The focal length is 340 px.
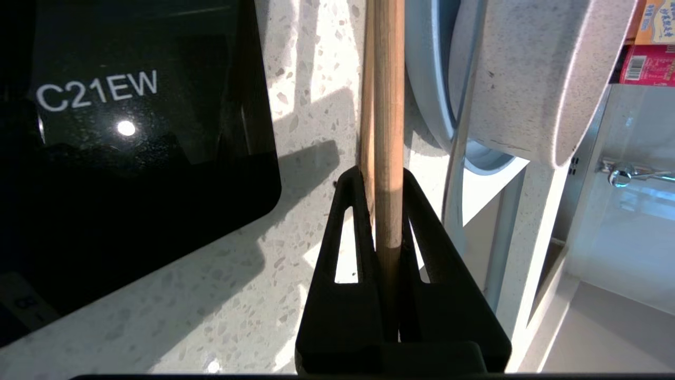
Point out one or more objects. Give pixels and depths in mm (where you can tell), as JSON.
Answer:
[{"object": "pale blue plate", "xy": [421, 79], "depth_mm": 131}, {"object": "cream bowl", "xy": [527, 68]}]

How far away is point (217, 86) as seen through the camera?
86mm

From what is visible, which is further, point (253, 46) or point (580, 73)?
point (580, 73)

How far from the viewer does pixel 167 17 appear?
0.243 feet

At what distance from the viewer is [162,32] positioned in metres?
0.074

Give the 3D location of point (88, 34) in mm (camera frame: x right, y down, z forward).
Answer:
(-48, -31, 65)

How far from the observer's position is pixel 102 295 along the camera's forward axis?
8.1 centimetres

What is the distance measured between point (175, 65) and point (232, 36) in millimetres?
17

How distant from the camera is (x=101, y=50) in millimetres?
67

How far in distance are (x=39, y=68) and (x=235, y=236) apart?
61 mm

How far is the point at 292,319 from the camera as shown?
0.137 m

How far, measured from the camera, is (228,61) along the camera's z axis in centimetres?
8.6

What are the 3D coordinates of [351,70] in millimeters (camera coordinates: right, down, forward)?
(5, -43, 120)

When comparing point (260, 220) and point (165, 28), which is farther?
point (260, 220)

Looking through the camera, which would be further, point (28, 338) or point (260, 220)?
point (260, 220)

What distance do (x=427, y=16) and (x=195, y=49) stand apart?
0.074 metres

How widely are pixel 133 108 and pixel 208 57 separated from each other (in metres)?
0.021

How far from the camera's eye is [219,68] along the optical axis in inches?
3.35
